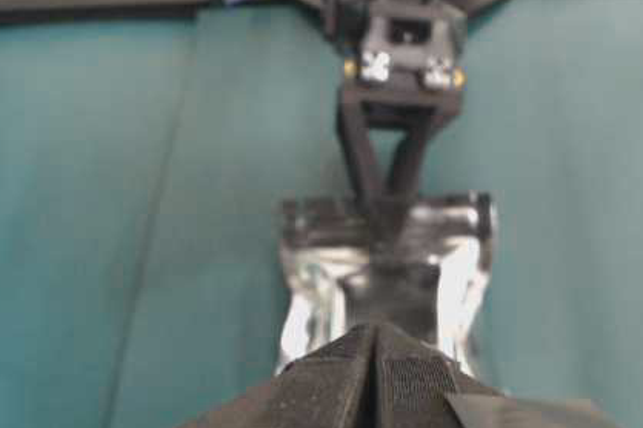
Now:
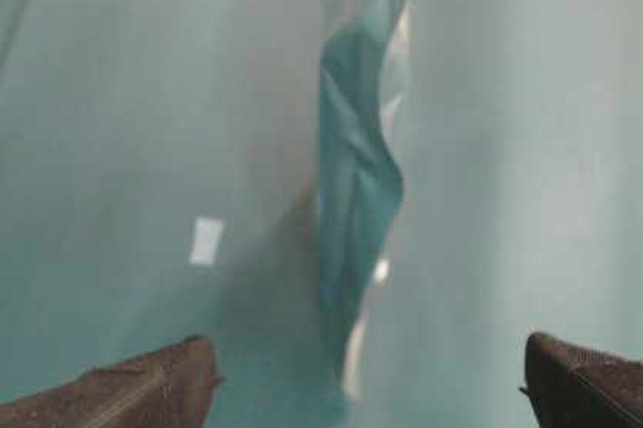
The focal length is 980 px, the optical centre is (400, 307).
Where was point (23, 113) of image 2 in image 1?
[123, 377]
